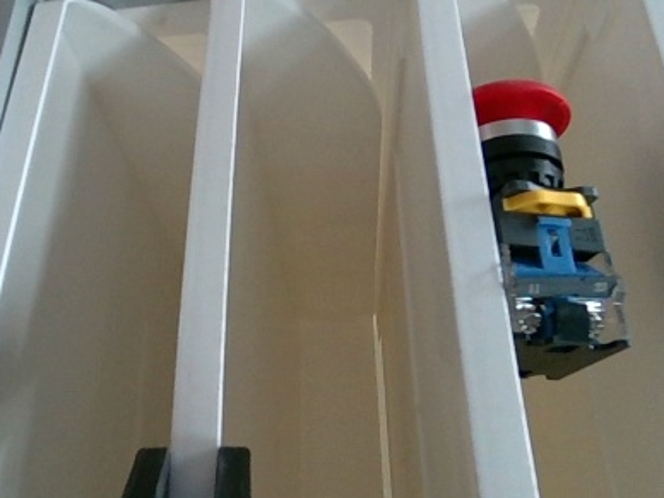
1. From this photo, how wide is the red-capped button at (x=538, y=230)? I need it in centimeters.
To grasp the red-capped button at (x=538, y=230), the gripper must open about 2.7 cm.
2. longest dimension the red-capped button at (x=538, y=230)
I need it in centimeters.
From one end to the other, the red-capped button at (x=538, y=230) is roughly 8.0 cm.
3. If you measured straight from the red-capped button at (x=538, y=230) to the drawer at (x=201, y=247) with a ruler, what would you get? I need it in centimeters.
The distance from the red-capped button at (x=538, y=230) to the drawer at (x=201, y=247) is 8.6 cm.
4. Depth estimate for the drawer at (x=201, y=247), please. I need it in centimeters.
The distance between the lens and the drawer at (x=201, y=247) is 17.6 cm.
